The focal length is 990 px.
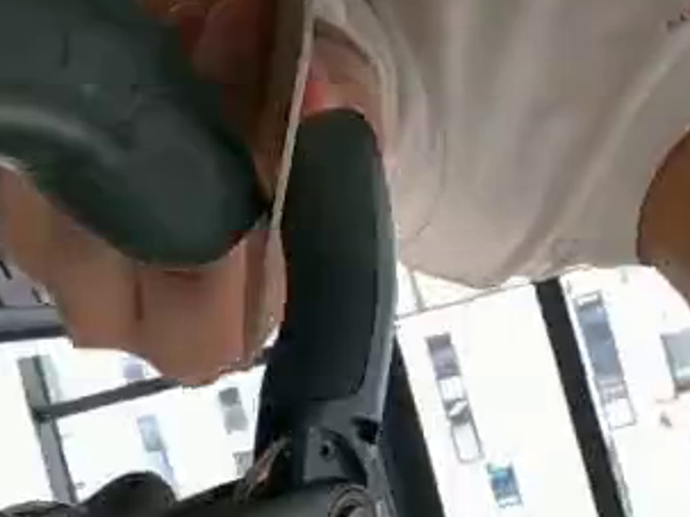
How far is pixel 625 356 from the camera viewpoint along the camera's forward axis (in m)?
3.416

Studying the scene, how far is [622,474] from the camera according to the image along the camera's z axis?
3422 millimetres

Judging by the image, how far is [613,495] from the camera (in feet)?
11.232

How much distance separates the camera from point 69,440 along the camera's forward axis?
394.1cm

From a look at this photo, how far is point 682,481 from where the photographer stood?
337.9cm

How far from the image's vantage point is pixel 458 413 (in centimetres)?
354.3

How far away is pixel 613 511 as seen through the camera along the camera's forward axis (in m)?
3.422

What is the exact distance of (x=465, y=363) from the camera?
353.2 cm

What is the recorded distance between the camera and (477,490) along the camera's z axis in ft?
11.605

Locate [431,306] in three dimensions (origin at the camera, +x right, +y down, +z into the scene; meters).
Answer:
(0.302, 0.175, 3.556)
